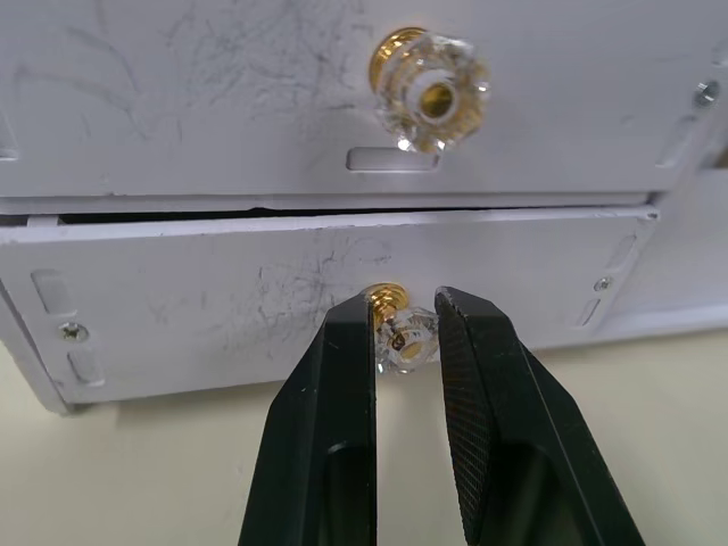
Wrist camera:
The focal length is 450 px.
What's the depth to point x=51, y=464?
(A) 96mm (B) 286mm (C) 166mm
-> (A) 96mm
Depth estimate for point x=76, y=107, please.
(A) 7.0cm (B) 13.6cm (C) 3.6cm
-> (A) 7.0cm
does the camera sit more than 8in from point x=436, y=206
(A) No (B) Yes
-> (A) No
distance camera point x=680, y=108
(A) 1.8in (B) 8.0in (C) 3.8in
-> (C) 3.8in
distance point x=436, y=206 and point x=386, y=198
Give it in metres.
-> 0.012m
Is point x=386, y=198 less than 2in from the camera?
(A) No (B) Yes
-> (A) No
